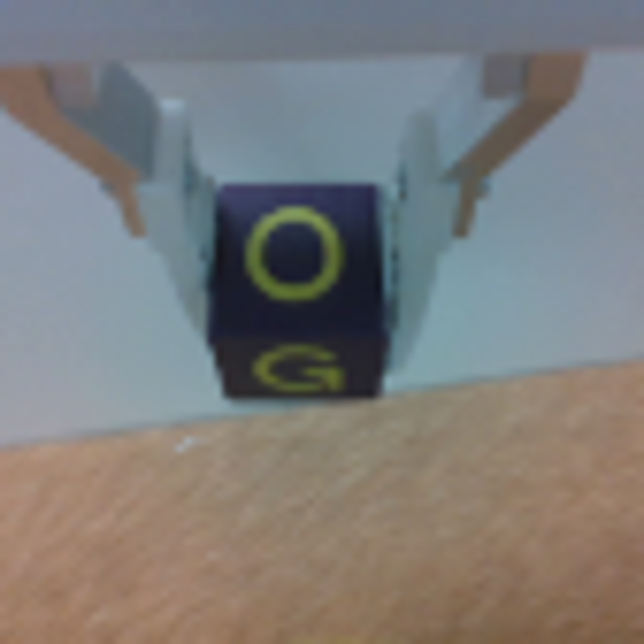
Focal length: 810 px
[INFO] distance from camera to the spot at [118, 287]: 385mm
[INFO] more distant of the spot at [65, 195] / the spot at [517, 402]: the spot at [517, 402]
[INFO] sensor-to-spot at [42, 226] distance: 364mm
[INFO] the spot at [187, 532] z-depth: 400mm
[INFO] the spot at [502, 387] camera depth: 428mm
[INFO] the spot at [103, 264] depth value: 377mm
